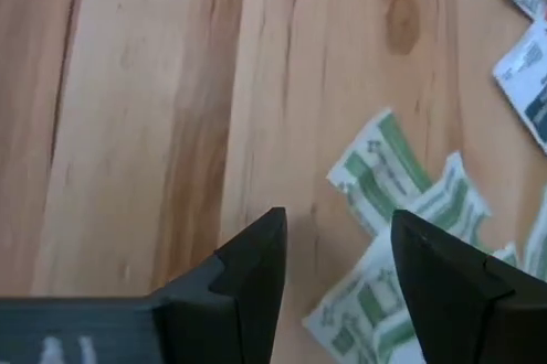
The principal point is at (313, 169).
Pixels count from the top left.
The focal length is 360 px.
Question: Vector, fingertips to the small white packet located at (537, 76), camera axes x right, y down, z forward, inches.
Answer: (3.9, -2.5, 2.5)

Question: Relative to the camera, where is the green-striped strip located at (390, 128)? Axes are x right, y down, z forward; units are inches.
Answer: (1.1, -0.6, 5.0)

